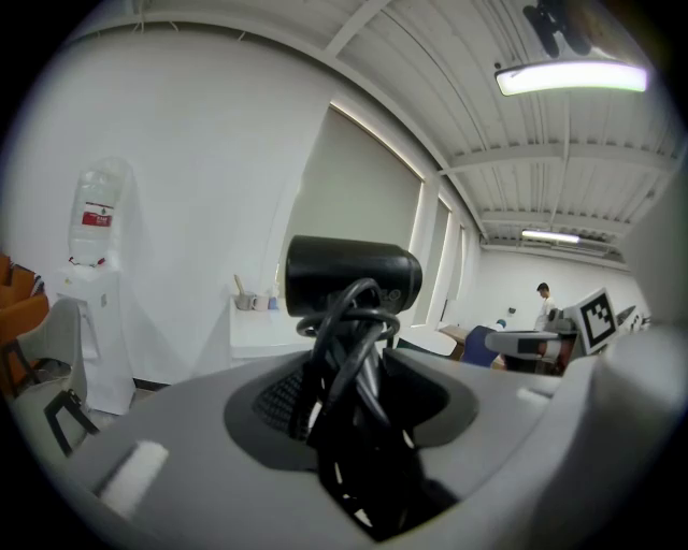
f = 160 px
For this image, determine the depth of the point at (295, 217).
roughly 112.1 centimeters
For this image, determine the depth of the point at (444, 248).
roughly 258.4 centimeters
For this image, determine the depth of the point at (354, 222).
roughly 143.0 centimeters
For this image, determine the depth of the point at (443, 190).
roughly 204.8 centimeters
